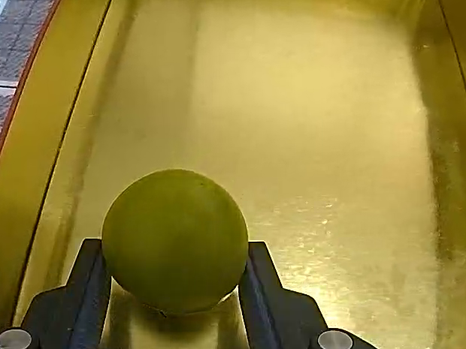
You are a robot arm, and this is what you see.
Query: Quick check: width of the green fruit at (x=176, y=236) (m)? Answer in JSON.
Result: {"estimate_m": 0.03}
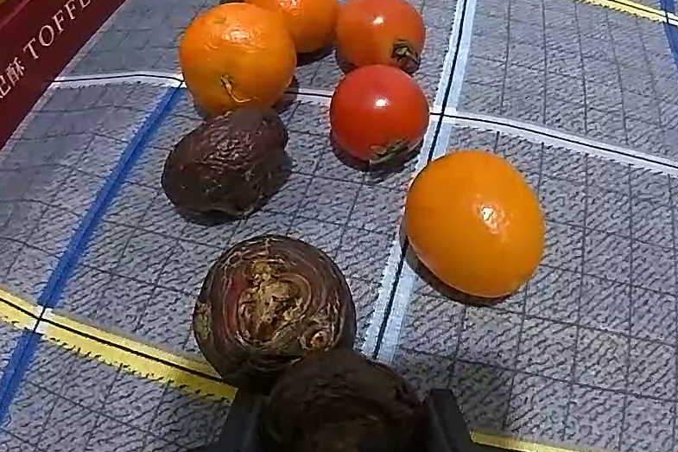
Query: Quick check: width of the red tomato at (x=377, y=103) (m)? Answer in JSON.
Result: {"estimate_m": 0.03}
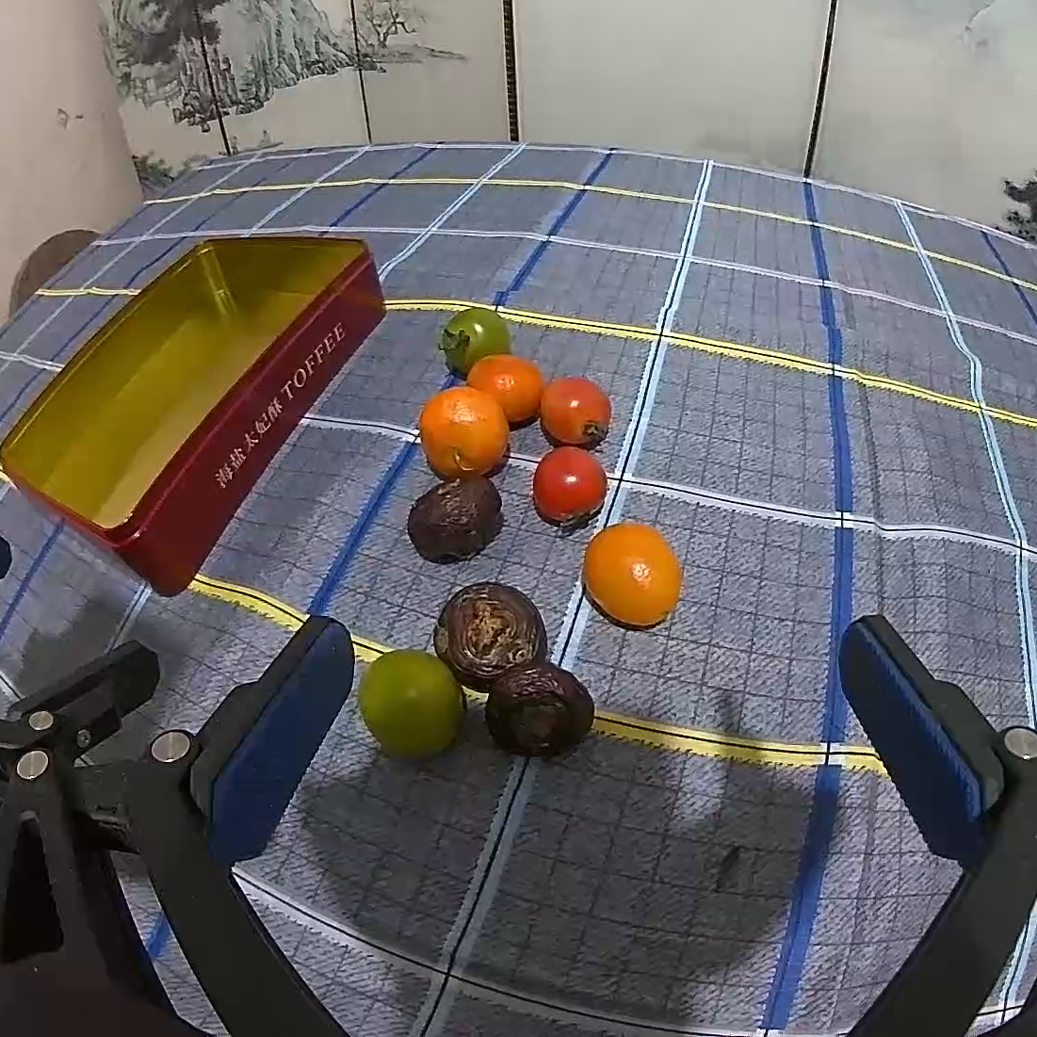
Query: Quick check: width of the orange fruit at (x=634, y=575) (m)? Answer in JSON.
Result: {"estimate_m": 0.04}
